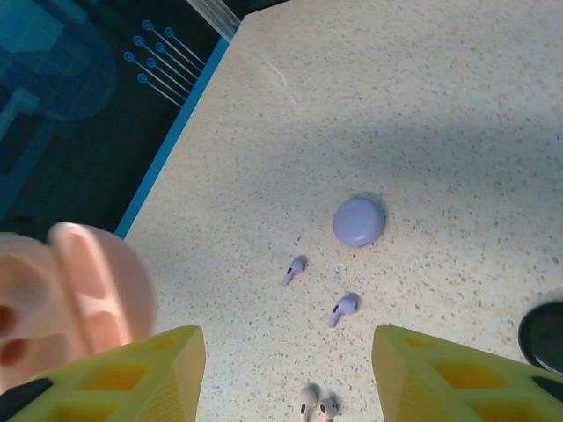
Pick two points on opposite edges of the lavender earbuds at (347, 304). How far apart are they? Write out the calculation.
Physical size ≈ 3.0 cm
Edge pixels: (330, 317), (358, 298)
Apparent size = √((358 − 330)² + (317 − 298)²) = 34 px
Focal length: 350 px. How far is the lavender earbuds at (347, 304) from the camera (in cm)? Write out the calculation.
Distance = focal length × physical size / apparent size = 350 × 3.0 / 34 = 30.9 cm
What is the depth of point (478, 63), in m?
0.329
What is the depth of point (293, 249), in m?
0.377
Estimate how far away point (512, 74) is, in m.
0.303
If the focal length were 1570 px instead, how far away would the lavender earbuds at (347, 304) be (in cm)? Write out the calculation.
Distance = focal length × physical size / apparent size = 1570 × 3.0 / 34 = 138.5 cm
